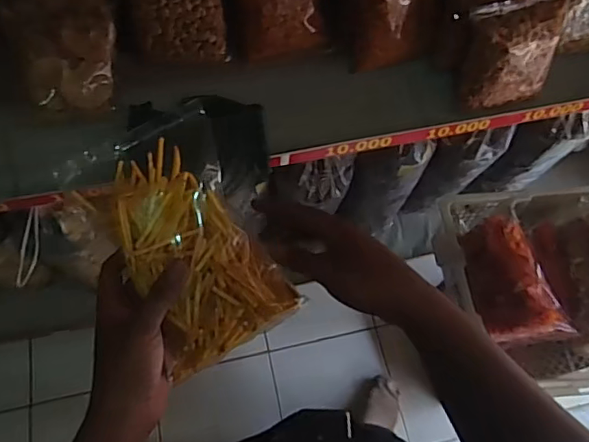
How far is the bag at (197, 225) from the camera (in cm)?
49.1
